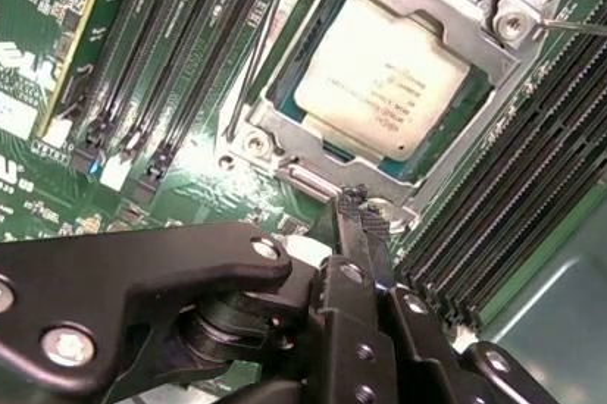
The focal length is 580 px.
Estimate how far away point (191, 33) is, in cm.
17.1
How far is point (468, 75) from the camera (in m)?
0.176
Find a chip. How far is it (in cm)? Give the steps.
Position in the image: (382, 78)
Endpoints: (340, 147), (416, 21)
Size in the image = √((416 − 340)² + (147 − 21)²) = 147 px
Physical size ≈ 4.3 cm
Depth = focal length × physical size / size in the image = 580 × 4.3 / 147 = 17.0 cm
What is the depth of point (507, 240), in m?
0.207
